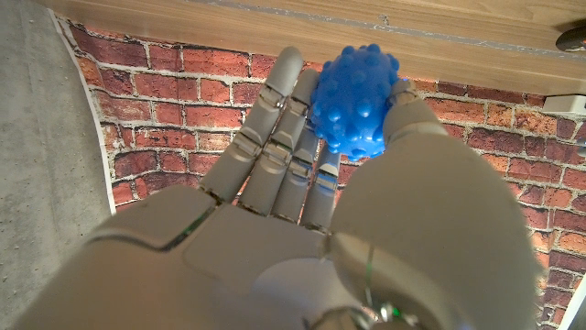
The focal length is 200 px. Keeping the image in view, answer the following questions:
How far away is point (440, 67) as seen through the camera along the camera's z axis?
1.550 ft

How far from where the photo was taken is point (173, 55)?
559 mm

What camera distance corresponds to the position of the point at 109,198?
508mm

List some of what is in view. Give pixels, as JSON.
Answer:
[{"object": "stress ball", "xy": [355, 101]}]

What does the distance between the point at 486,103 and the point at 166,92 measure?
92.6cm

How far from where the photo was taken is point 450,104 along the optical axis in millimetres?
583

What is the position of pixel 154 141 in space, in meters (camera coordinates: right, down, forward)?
(-0.421, -0.084, 0.603)

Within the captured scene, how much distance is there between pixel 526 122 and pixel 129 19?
106.5 cm

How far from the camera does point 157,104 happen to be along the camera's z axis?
1.919ft

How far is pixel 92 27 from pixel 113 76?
0.10 metres

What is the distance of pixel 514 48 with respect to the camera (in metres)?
0.34

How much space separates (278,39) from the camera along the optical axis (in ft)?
1.40

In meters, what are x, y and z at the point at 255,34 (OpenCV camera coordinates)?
(-0.083, -0.261, 0.417)

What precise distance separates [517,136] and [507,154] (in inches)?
2.33

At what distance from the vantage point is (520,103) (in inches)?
23.82

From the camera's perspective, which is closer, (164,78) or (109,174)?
(109,174)

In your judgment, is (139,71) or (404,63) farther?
(139,71)

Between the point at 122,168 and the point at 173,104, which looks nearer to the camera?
the point at 122,168
